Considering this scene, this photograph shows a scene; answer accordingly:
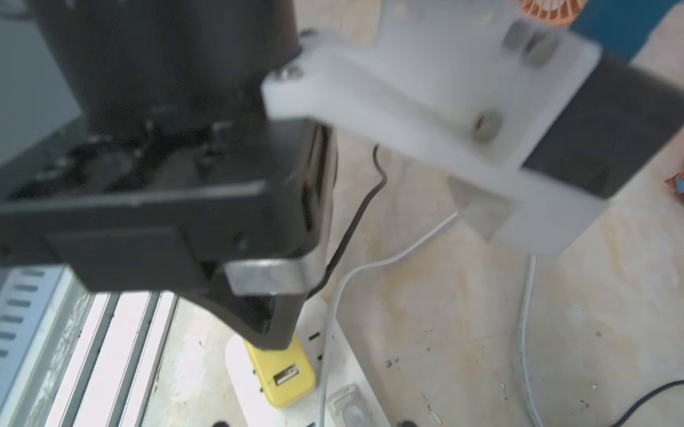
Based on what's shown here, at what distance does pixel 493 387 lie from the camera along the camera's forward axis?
234mm

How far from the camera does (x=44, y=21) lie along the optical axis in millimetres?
58

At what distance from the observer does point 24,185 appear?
57 mm

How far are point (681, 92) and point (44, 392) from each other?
322 millimetres

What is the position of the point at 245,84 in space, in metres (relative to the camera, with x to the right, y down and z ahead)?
(-0.019, -0.023, 0.066)

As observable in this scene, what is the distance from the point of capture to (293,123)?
0.07 m

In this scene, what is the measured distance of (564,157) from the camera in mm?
79

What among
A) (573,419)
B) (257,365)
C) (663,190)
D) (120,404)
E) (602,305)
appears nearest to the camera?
(257,365)

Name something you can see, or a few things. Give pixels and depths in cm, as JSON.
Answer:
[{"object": "white plug", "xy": [353, 408], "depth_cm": 21.9}]

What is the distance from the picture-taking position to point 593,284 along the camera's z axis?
0.27m

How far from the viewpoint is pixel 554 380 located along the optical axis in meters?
0.24

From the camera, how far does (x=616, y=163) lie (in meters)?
0.08

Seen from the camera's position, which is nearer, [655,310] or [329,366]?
[329,366]

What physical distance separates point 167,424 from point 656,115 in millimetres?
264

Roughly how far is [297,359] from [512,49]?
15.5 cm

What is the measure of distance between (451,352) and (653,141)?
0.20 m

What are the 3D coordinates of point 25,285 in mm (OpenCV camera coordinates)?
(-236, 50, 231)
